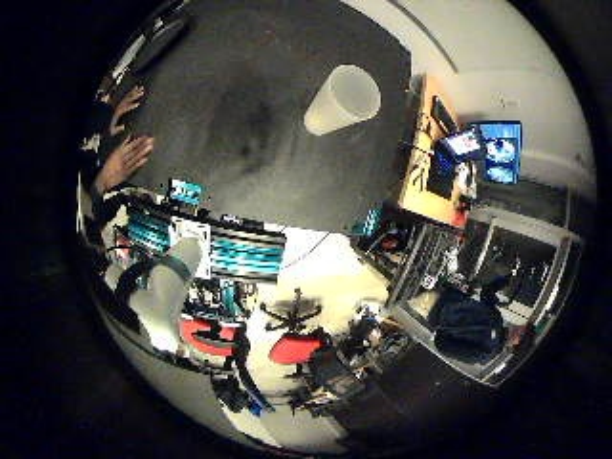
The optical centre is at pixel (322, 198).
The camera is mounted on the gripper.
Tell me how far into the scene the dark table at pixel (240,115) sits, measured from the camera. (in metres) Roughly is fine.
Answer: ~0.26 metres.
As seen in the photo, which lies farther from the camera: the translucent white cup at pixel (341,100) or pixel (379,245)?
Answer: Pixel (379,245).
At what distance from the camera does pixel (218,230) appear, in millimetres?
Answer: ~348 millimetres.
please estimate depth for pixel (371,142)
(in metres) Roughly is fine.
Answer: ~0.43 metres.
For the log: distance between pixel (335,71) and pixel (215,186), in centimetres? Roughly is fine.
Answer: ~32 centimetres.
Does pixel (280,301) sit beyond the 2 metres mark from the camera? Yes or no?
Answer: No.
